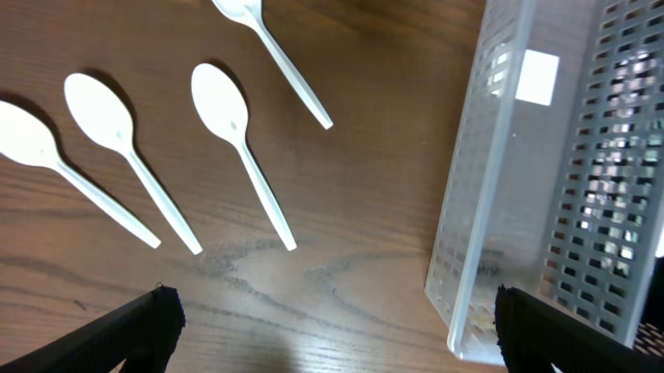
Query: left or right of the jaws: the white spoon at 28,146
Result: Left!
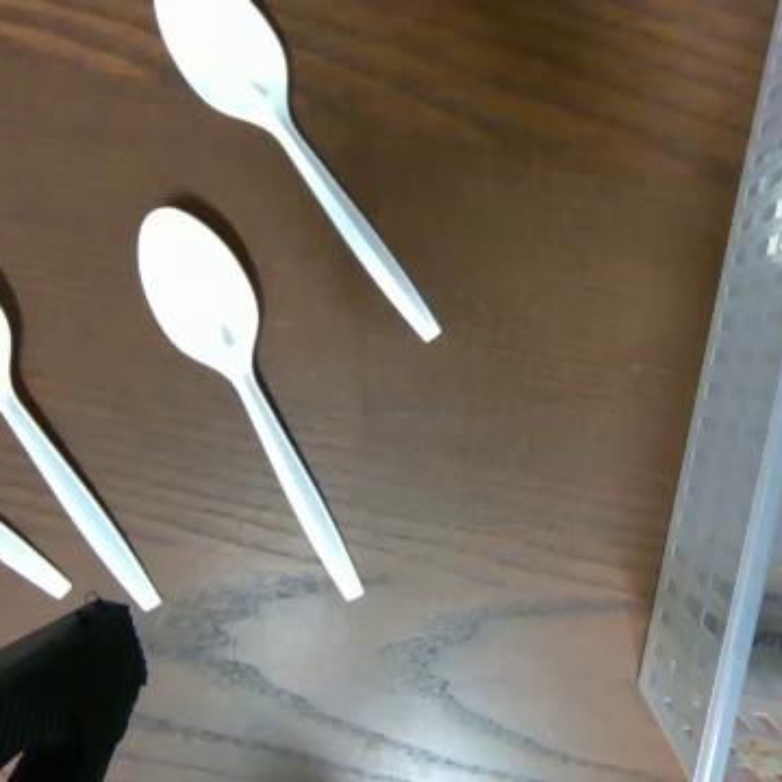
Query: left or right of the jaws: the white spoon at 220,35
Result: Left!
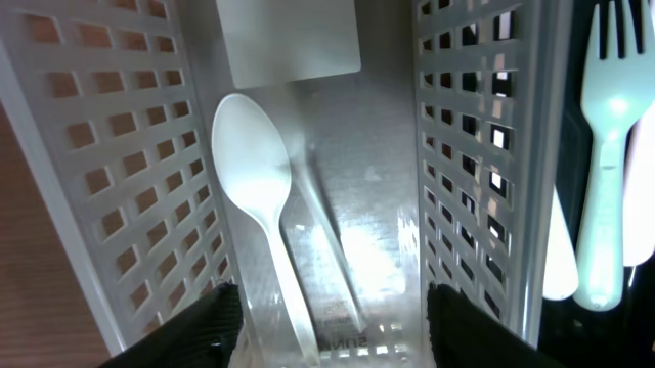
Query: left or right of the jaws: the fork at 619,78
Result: Right!
